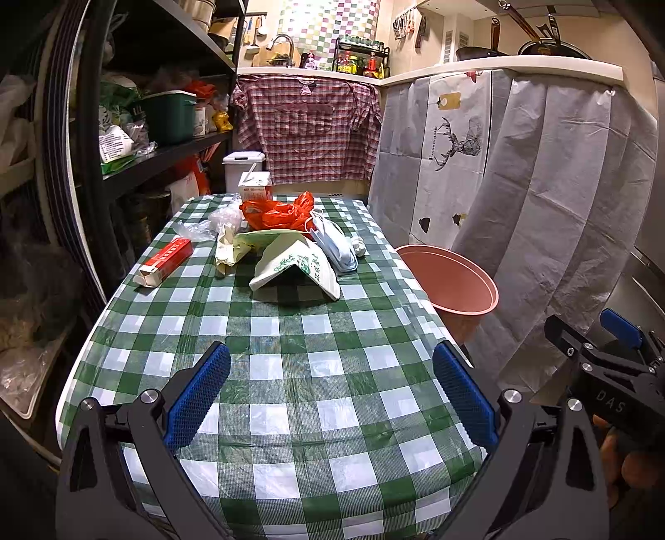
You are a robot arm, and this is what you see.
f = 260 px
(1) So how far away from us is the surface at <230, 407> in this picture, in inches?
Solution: 7.5in
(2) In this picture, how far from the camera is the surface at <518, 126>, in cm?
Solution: 40.8cm
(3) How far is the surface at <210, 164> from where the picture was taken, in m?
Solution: 1.134m
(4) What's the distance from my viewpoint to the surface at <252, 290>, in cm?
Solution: 33.0cm
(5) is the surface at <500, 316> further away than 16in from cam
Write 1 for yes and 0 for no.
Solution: 1
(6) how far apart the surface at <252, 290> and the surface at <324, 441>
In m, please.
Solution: 0.216m
